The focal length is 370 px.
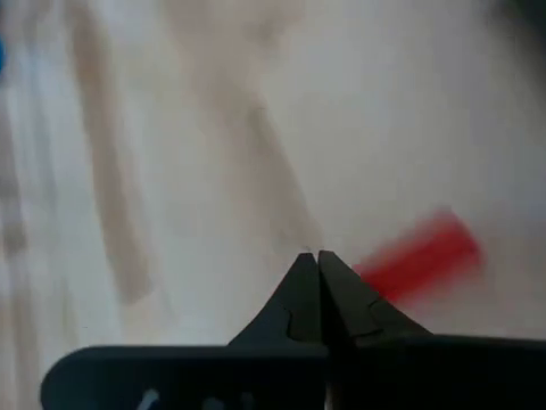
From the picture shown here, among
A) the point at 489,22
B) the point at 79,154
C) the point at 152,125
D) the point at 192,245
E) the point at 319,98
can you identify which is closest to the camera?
the point at 489,22

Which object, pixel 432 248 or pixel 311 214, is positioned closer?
pixel 432 248

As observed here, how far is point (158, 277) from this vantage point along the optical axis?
187 millimetres

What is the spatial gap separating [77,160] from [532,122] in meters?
0.251

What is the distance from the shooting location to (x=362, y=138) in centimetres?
13.5

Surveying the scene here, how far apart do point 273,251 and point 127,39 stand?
6.85 inches

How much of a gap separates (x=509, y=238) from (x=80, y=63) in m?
0.283

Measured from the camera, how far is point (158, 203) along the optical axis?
19.4 cm

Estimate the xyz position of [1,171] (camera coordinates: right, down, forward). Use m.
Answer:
(-0.237, -0.029, 0.319)

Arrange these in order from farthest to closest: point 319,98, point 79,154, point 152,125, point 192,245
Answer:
1. point 79,154
2. point 152,125
3. point 192,245
4. point 319,98

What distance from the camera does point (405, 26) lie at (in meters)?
0.130

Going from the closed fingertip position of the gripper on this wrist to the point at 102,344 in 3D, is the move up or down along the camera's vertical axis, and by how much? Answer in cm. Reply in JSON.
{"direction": "down", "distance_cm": 6.0}

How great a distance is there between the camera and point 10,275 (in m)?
0.284

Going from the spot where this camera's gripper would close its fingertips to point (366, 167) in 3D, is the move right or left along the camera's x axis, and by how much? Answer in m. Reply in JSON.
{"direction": "right", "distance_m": 0.023}

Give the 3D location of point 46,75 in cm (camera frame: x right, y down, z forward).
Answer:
(-18.1, -10.3, 29.2)

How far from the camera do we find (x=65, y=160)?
0.844 ft

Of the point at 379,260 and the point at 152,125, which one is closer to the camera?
the point at 379,260

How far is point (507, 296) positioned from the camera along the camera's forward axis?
0.339 ft

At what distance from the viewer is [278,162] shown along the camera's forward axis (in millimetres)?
154

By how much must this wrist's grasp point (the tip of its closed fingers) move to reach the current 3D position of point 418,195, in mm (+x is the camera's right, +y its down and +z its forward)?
(37, -22, 12)

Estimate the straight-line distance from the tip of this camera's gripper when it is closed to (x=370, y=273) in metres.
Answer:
0.029

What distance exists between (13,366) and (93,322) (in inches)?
4.22

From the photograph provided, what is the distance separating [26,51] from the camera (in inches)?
12.66

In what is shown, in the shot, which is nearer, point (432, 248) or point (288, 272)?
point (288, 272)

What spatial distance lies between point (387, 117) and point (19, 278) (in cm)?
28.5

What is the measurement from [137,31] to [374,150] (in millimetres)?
177

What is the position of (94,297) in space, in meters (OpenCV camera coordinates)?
(-0.105, 0.055, 0.216)
